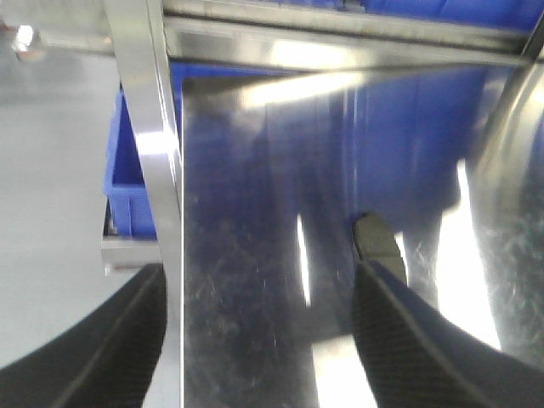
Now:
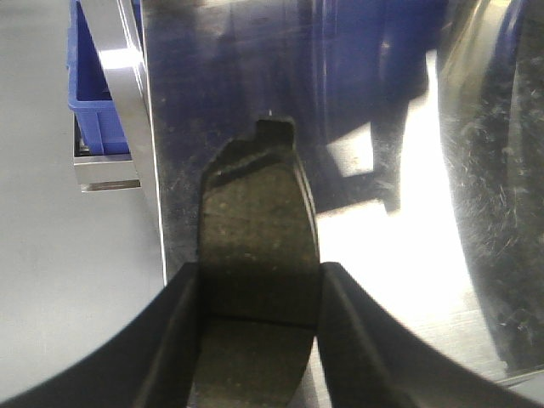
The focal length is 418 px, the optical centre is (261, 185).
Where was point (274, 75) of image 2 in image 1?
[305, 178]
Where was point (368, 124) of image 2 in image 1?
[401, 234]
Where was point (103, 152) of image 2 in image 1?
[130, 235]
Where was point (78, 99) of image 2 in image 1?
[113, 182]
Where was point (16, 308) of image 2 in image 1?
hidden
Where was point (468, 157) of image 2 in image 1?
[515, 277]
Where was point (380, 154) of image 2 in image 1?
[418, 268]
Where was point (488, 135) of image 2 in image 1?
[535, 252]
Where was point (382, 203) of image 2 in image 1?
hidden
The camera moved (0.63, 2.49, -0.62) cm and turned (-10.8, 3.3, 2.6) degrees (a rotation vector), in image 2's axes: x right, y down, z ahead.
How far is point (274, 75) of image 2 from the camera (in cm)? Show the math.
In image 1: (305, 178)
Lens distortion: small
Corrected for the turn = (305, 178) rotated by (10.8, -3.3, -2.6) degrees = (279, 97)
Disparity in y = 97 - 75 = 22 px
Pixels from centre = 97 - 185 = -88 px
Depth = (focal length * move down - pixels from centre * move ahead) / disparity = (418 * 2.49 - (-88) * (-0.62)) / 22 = (1040.82 - 54.56) / 22 = 986.26 / 22 = 44.8 cm
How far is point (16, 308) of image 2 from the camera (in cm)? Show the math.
In image 1: hidden, so can't triangulate
Depth ~ 113.0 cm
